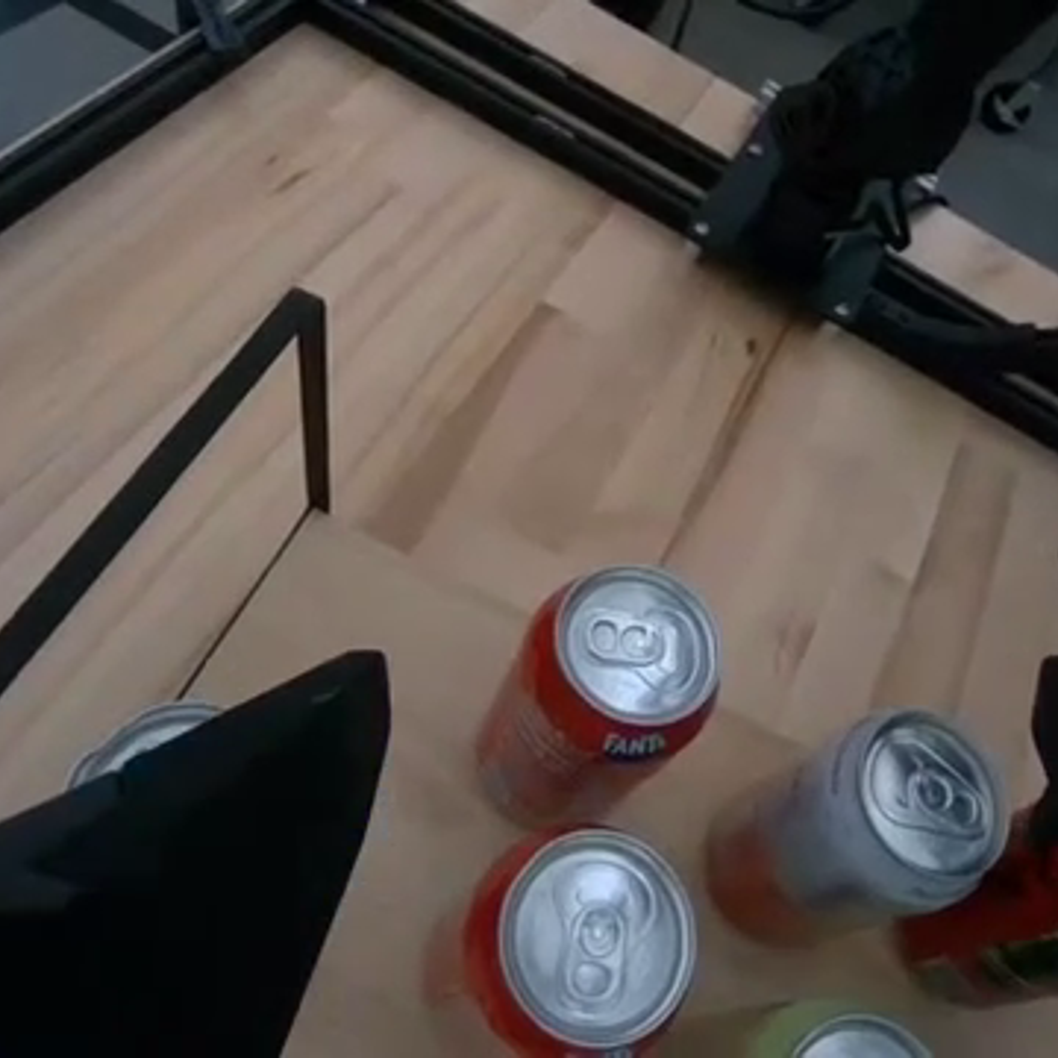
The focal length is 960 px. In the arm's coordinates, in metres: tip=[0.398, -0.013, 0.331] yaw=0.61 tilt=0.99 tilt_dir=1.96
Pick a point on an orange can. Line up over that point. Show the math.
Orange can: at (559, 956)
Spot straight below the gripper: (459, 981)
Gap right in the image ≈ 0.023 m
Gap up in the image ≈ 0.006 m
Image right, in the arm's axes = (cos(yaw), sin(yaw)) = (cos(0.61), sin(0.61)) = (0.820, 0.573)
Image up, in the arm's axes = (-sin(yaw), cos(yaw)) = (-0.573, 0.820)
Move = gap right · image right + gap up · image up = 0.023 · (0.820, 0.573) + 0.006 · (-0.573, 0.820) = (0.015, 0.018) m
New position = tip + move = (0.398, -0.013) + (0.015, 0.018) = (0.413, 0.005) m
Length of the move = √(0.015² + 0.018²) = 0.023 m
Lined up to begin with (within 0.02 m)? 0.023 ≥ 0.02, so no
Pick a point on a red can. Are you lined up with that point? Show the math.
Red can: at (601, 709)
Spot straight below the gripper: (459, 981)
Gap right in the image ≈ 0.031 m
Gap up in the image ≈ 0.074 m
Image right, in the arm's axes = (cos(yaw), sin(yaw)) = (cos(0.61), sin(0.61)) = (0.820, 0.573)
Image up, in the arm's axes = (-sin(yaw), cos(yaw)) = (-0.573, 0.820)
Move = gap right · image right + gap up · image up = 0.031 · (0.820, 0.573) + 0.074 · (-0.573, 0.820) = (-0.017, 0.078) m
New position = tip + move = (0.398, -0.013) + (-0.017, 0.078) = (0.381, 0.065) m
Length of the move = √((-0.017)² + 0.078²) = 0.080 m
Lined up (within 0.02 m)? 0.080 ≥ 0.02, so no
